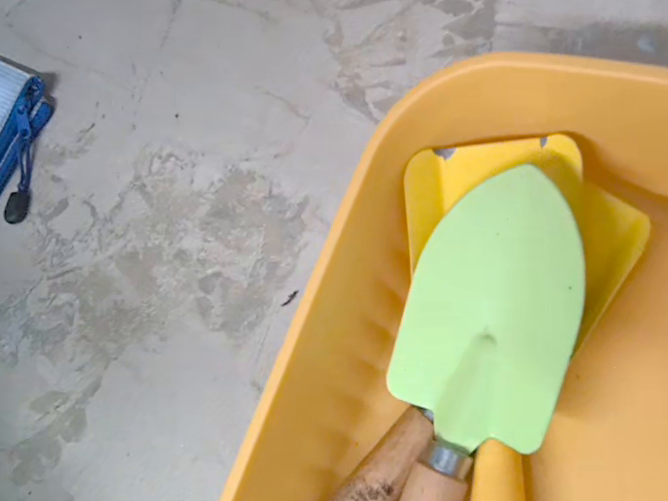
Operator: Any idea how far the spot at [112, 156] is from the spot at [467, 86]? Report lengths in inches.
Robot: That's roughly 10.6 inches.
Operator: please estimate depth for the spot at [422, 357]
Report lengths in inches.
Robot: Maybe 10.2 inches.
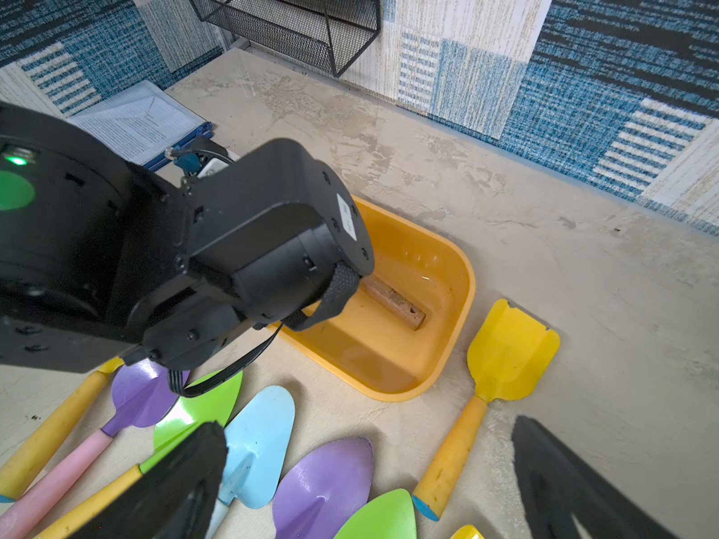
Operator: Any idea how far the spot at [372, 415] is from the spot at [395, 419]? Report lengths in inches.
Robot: That's roughly 0.9 inches.
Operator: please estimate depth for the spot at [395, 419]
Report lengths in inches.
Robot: Maybe 11.9 inches.
